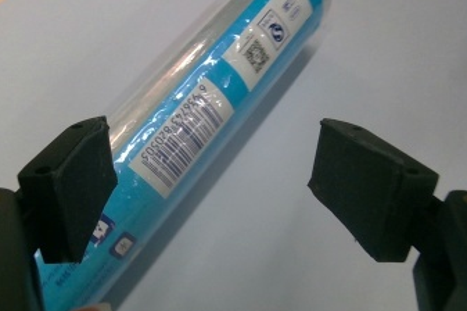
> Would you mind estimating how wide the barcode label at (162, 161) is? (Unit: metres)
Probably around 0.024 metres.
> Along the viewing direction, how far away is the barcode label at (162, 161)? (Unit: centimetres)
I'd estimate 14.7 centimetres.
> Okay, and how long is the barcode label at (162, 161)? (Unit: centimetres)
6.1 centimetres end to end.
